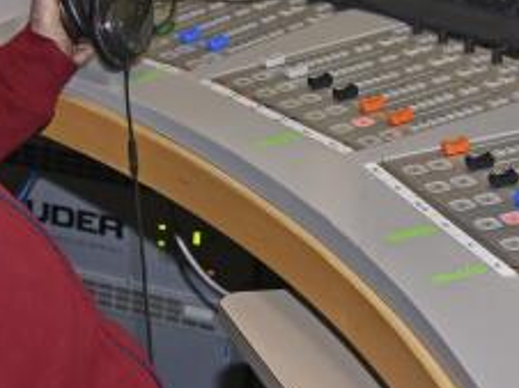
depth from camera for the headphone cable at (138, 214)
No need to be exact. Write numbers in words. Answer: two hundred thirty-three centimetres
